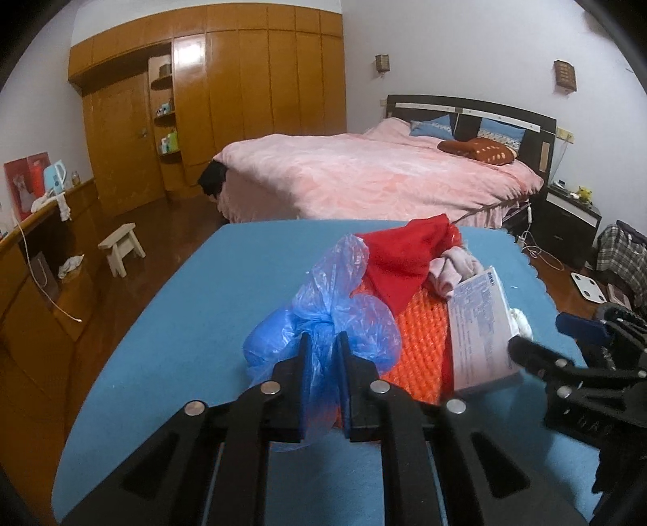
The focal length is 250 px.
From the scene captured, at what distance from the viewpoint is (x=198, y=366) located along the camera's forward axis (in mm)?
204

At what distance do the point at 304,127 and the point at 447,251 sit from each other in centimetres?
324.9

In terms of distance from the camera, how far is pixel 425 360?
17.3 centimetres

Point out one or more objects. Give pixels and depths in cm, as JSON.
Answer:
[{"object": "blue tablecloth", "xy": [227, 284], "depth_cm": 30.8}]

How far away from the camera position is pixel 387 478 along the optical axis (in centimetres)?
4.6

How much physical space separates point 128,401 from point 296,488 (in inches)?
6.91

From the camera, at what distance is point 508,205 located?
96.6 cm

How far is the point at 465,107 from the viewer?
5.268ft

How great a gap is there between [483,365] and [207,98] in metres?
3.073

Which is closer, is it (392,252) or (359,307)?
(359,307)

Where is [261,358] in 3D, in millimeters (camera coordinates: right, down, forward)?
(-34, 45, 127)

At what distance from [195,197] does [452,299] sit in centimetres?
295.5

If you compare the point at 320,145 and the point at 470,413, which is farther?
the point at 320,145

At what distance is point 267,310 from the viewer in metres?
0.265

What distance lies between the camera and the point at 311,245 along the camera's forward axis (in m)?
0.380

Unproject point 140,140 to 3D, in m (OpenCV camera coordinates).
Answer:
(-2.287, -1.693, 2.124)

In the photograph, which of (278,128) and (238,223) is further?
(278,128)

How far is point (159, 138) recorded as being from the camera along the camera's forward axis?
2098 mm
